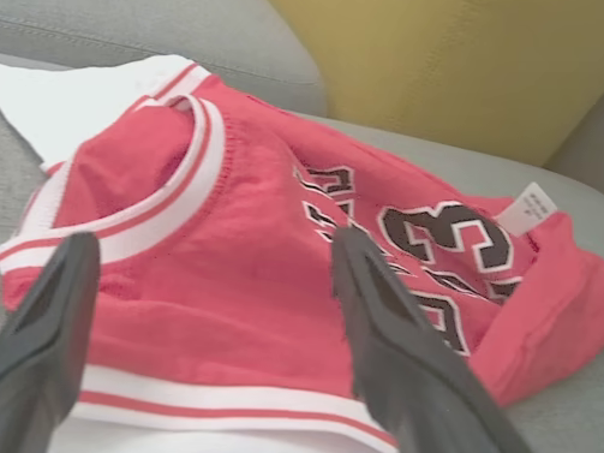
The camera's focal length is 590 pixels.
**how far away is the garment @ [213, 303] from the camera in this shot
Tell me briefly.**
Somewhere near 24.0 cm.

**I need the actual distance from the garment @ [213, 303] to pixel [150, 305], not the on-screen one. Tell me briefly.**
About 3.5 cm.

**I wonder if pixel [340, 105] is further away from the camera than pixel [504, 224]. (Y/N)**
Y

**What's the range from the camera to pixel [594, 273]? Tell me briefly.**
36.0 cm.

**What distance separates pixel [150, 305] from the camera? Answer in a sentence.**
It's 21.0 cm away.

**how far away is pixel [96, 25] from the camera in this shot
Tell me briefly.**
52.8 cm or so.

